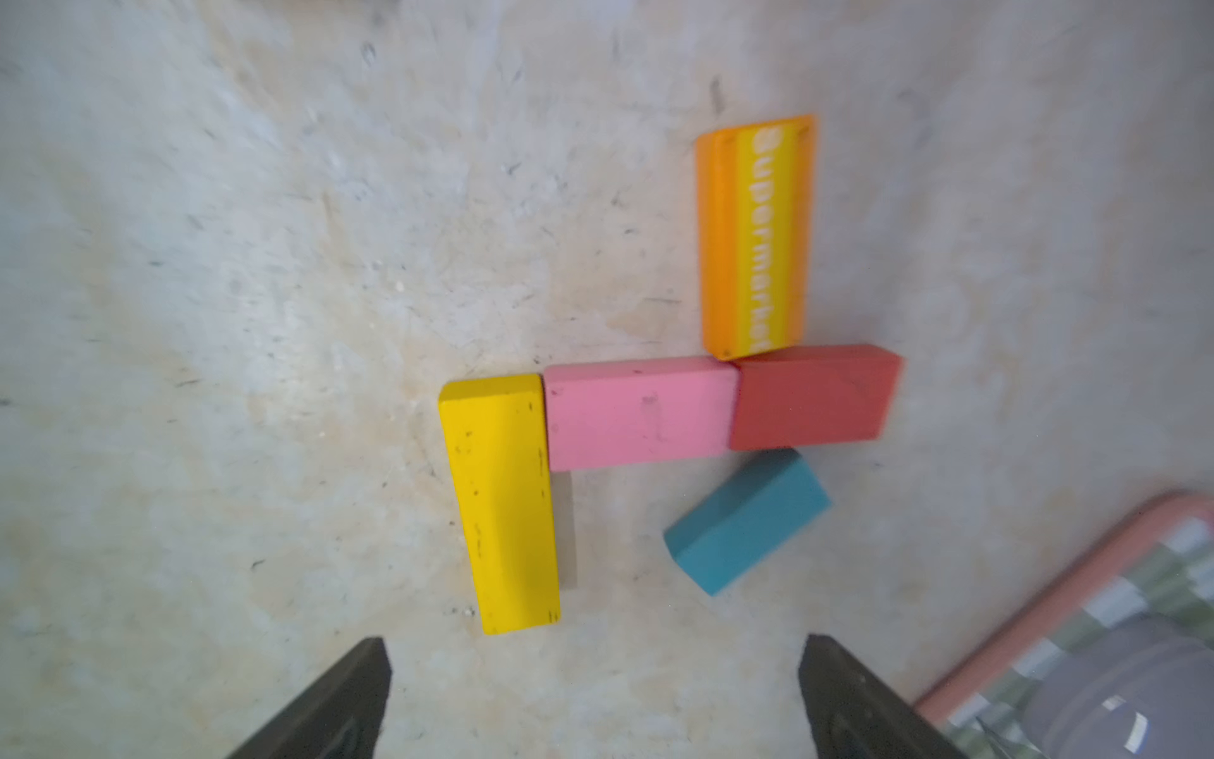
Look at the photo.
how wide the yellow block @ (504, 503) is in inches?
Around 1.1 inches

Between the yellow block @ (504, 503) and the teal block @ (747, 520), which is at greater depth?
The teal block

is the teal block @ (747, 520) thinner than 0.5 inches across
Nope

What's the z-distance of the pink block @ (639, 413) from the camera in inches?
Around 5.1 inches

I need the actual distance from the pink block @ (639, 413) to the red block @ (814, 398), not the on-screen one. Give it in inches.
Around 2.3 inches

